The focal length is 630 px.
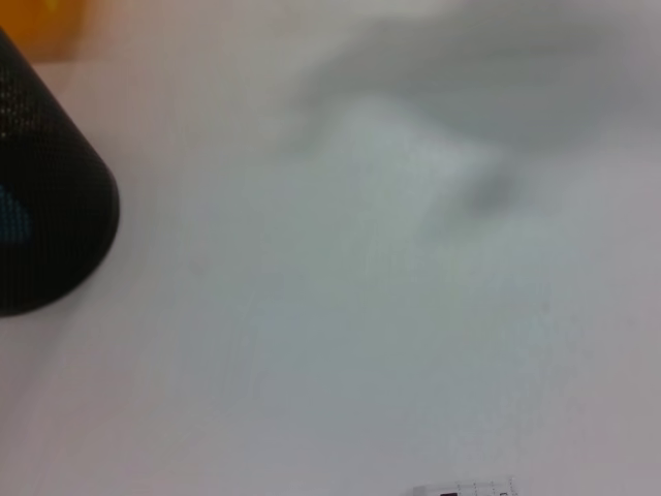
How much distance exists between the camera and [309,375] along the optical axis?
21.6 centimetres

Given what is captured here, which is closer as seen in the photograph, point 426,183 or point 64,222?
point 64,222

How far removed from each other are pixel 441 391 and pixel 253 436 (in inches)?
2.52

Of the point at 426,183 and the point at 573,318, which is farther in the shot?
the point at 426,183

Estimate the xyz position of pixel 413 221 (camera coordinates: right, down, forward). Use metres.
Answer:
(0.034, -0.011, 0.237)

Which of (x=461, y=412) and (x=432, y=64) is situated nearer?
(x=461, y=412)

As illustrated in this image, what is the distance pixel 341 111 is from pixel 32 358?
0.151 m

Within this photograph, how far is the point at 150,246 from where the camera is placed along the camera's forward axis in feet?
0.795

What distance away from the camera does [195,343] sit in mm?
224

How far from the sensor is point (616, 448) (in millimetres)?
198

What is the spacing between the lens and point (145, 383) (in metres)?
0.220

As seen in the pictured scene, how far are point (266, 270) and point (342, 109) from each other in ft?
0.255

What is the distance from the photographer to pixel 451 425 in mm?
205

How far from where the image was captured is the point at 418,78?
265 mm

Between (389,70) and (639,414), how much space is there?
162 millimetres

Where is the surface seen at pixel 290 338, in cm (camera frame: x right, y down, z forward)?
(-1.2, 3.1, 22.2)

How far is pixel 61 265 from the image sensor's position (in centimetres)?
22.4
